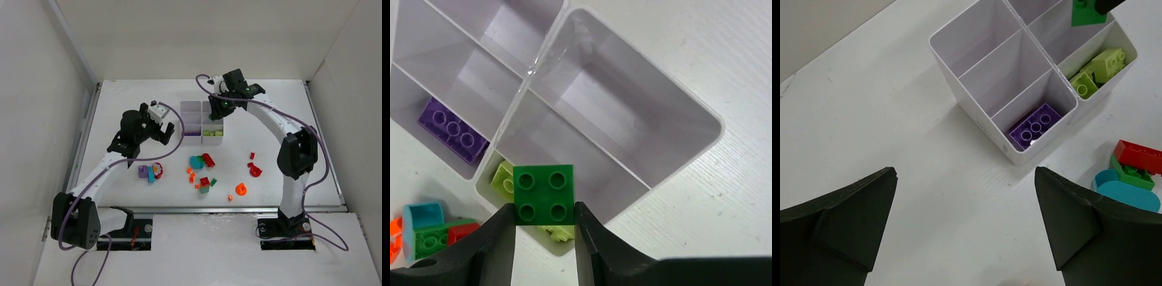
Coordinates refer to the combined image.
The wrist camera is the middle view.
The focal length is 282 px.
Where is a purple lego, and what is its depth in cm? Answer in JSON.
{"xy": [453, 130], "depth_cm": 25.1}
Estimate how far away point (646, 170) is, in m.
0.178
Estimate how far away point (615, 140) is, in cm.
26.5
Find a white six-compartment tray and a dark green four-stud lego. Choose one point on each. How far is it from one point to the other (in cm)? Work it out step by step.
White six-compartment tray: pixel (534, 71), depth ≈ 15.3 cm
Dark green four-stud lego: pixel (544, 194), depth ≈ 14.3 cm
Difference across the image ≈ 6.6 cm
Depth difference = 15.3 - 14.3 = 1.0 cm
Total distance = √(difference across the image² + depth difference²) = √(6.6² + 1.0²) = 6.7 cm
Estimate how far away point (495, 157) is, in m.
0.213
